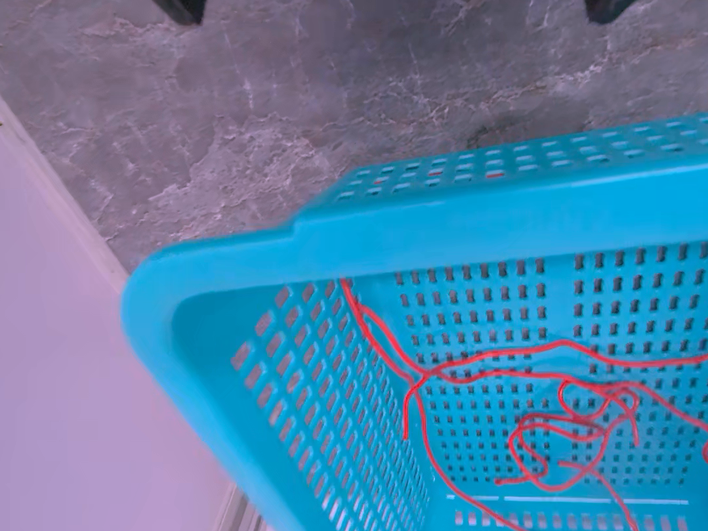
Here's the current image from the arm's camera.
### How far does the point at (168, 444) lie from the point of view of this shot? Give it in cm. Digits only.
38.5

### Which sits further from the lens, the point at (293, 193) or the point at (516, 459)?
point at (516, 459)

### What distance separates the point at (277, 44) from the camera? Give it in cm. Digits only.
17.5

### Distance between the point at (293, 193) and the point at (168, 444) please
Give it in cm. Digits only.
26.8

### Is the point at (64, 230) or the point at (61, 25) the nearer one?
point at (61, 25)

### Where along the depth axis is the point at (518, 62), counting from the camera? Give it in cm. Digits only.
15.9

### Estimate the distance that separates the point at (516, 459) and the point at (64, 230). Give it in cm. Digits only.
33.2

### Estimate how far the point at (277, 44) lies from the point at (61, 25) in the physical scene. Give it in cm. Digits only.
9.0

